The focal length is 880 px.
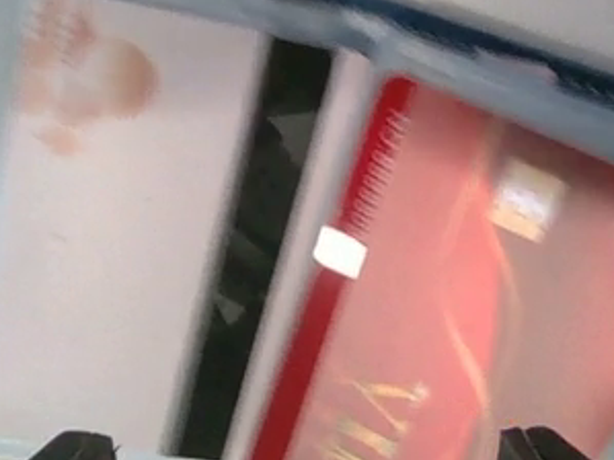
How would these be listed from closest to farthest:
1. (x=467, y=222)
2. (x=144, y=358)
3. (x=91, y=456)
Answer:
(x=91, y=456)
(x=467, y=222)
(x=144, y=358)

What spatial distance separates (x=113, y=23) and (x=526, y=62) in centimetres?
6.3

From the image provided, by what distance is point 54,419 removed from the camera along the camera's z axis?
0.164m

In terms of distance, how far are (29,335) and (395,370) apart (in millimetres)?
64

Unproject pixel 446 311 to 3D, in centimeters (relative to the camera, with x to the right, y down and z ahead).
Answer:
(2.2, 1.3, 14.3)

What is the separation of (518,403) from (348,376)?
29 mm

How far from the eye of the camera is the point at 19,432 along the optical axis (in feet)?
0.543

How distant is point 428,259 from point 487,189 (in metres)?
0.015

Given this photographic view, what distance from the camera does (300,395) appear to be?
0.522 ft

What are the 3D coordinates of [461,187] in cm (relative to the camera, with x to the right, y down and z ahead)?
(2.3, -0.7, 13.5)

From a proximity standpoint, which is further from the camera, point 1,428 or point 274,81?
point 1,428

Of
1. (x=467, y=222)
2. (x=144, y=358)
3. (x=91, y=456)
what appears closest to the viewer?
(x=91, y=456)

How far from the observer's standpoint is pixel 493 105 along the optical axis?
129 millimetres

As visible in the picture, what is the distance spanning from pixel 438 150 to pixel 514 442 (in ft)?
0.176

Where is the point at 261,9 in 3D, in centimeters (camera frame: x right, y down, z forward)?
(-0.7, -3.4, 13.5)

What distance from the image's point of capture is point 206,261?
150mm

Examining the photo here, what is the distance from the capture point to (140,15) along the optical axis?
5.13 inches

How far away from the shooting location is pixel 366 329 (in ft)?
0.490

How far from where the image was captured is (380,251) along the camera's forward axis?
0.144 metres

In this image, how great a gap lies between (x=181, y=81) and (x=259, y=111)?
1.3 cm

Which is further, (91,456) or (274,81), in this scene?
(274,81)

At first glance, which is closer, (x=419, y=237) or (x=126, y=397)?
(x=419, y=237)

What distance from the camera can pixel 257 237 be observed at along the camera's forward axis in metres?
0.149
